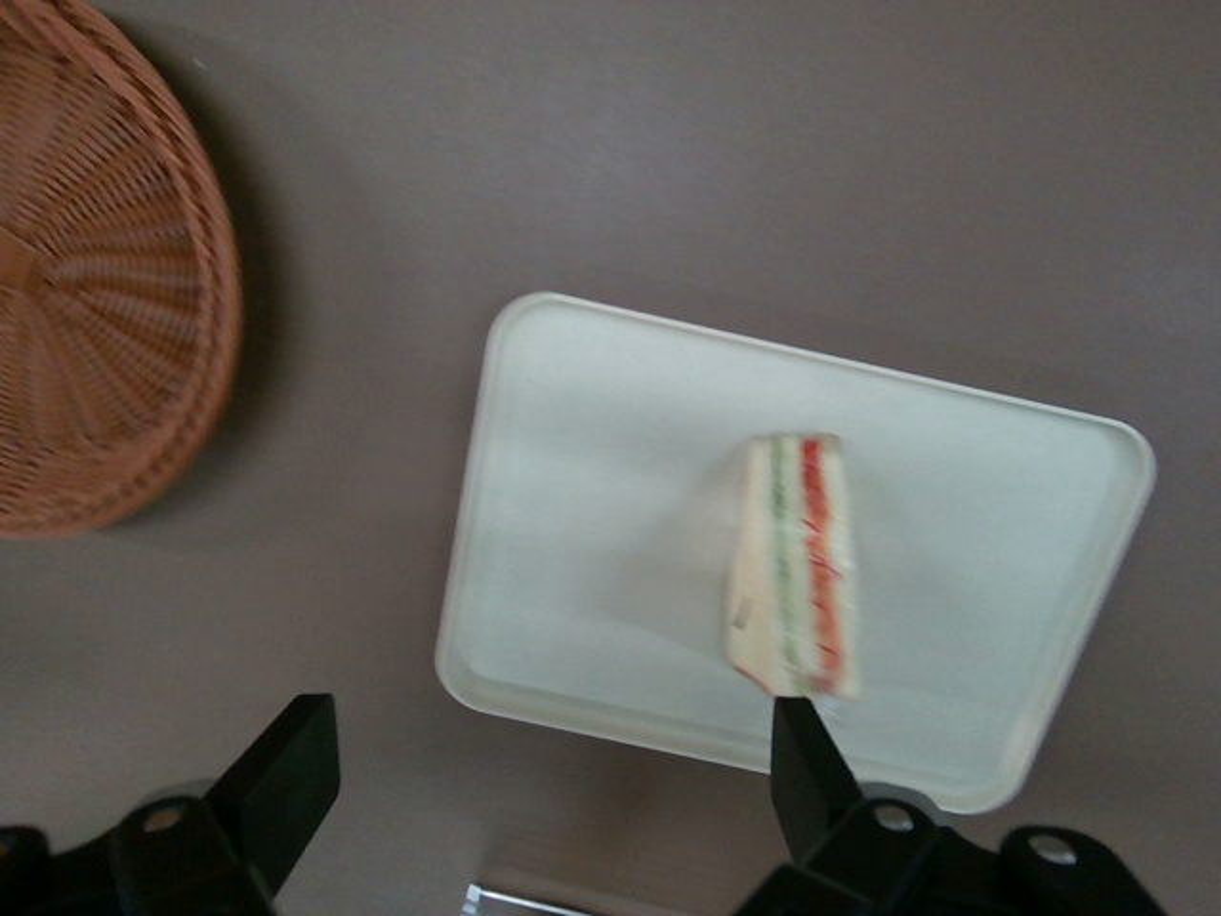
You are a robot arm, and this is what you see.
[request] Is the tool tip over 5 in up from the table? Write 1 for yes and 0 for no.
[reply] 1
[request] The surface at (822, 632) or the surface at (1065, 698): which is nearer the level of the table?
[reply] the surface at (1065, 698)
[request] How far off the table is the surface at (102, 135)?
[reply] roughly 0.6 in
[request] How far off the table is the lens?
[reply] roughly 16.5 in
